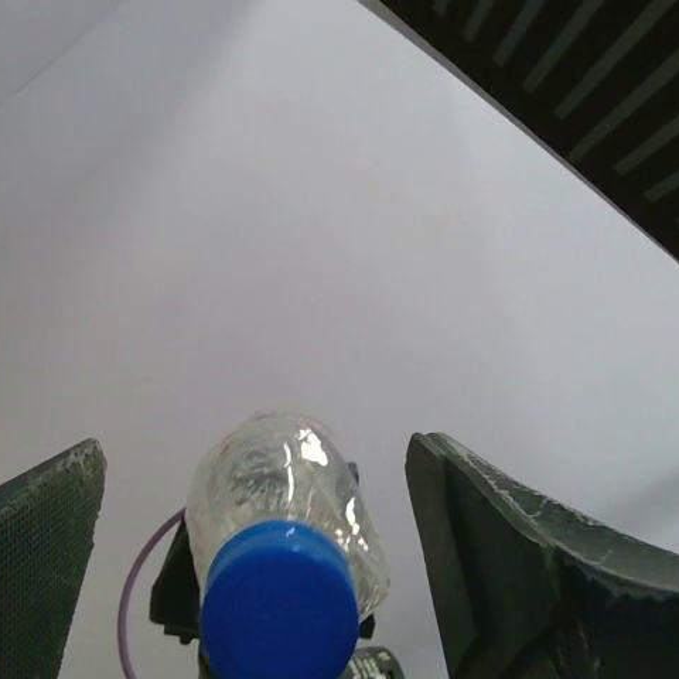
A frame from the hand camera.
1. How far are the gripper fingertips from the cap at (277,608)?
Looks like 1.8in.
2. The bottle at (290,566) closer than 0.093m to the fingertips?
yes
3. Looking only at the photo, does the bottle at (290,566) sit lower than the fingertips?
Yes.
